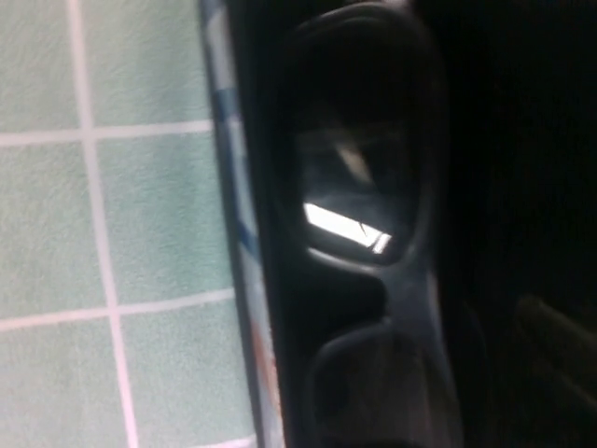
[request] Find the depth of the spot at 142,294. Report lengths in inches. Digits only.
[reply] 6.5
[request] Distance of the spot at 50,398 relative to the spot at 114,208? Report lengths in inches. Digits only.
[reply] 2.3
[request] Is the separation between the spot at 165,369 and the camera under 10in?
[reply] yep
[request] the camera and the spot at 31,160 more than 8.1in apart?
[reply] nope
[request] In three-dimensional space, how far apart are the spot at 150,190 and the spot at 31,160? Report lengths in inches. Digits only.
[reply] 1.2
[request] Let me know the depth of the spot at 50,398. Report lengths in inches. Digits only.
[reply] 6.5
